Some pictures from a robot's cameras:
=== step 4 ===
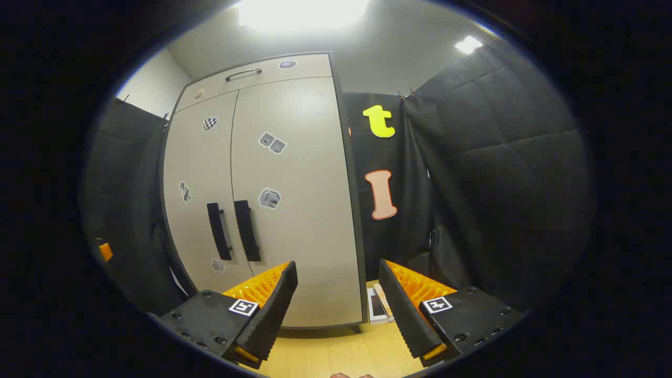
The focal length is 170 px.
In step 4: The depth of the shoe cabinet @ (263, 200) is 31.9 centimetres.
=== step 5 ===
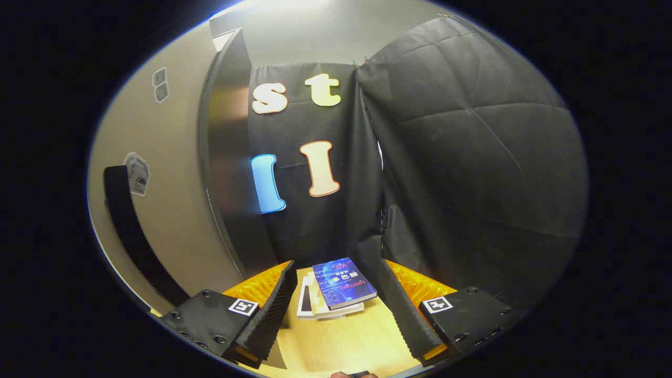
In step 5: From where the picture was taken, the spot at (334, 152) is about 88.6 centimetres away.
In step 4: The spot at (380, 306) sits 52.4 centimetres from the camera.
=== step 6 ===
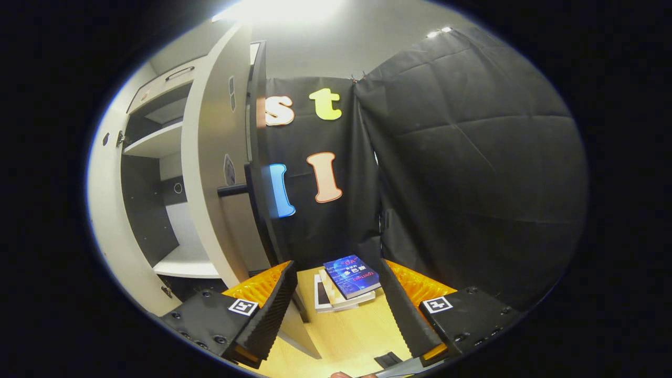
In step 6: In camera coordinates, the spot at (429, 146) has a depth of 60.3 centimetres.
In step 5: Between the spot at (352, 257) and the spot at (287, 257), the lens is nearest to the spot at (287, 257).
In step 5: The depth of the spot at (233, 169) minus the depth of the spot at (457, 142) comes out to -5.8 centimetres.
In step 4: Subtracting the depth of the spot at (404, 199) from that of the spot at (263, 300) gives -93.0 centimetres.
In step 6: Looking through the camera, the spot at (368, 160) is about 101.1 centimetres away.
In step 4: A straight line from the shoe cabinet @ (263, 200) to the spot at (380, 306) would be 64.2 centimetres long.
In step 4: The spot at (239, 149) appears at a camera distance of 31.4 centimetres.
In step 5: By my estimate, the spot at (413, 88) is 49.1 centimetres from the camera.
